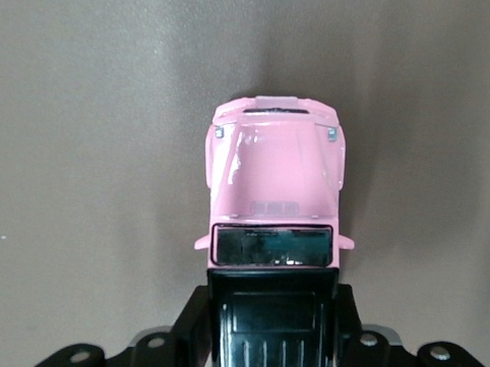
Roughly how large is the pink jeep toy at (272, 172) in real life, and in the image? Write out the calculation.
Real size ≈ 5.8 cm
Edges: (272, 96), (274, 266)
Size in pixels = √((274 − 272)² + (266 − 96)²) = 170 px
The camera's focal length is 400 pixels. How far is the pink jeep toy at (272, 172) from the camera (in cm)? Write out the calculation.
Distance = focal length × real size / size in pixels = 400 × 5.8 / 170 = 13.6 cm
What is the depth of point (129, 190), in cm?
16.4
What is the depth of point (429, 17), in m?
0.15
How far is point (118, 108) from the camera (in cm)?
15.4
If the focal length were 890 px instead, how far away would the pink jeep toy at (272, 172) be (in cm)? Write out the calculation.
Distance = focal length × real size / size in pixels = 890 × 5.8 / 170 = 30.4 cm
